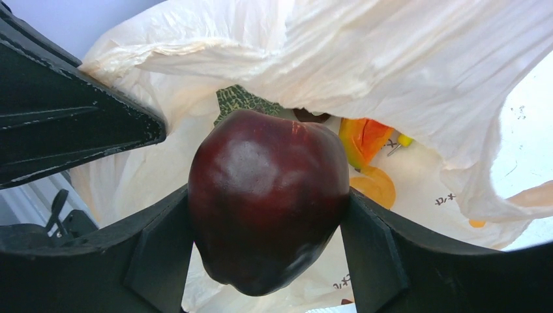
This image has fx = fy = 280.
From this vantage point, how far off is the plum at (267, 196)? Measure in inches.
4.0 in
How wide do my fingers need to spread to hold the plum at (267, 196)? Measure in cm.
6.5 cm
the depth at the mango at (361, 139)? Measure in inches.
11.0 in
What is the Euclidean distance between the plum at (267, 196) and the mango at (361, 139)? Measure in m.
0.202 m
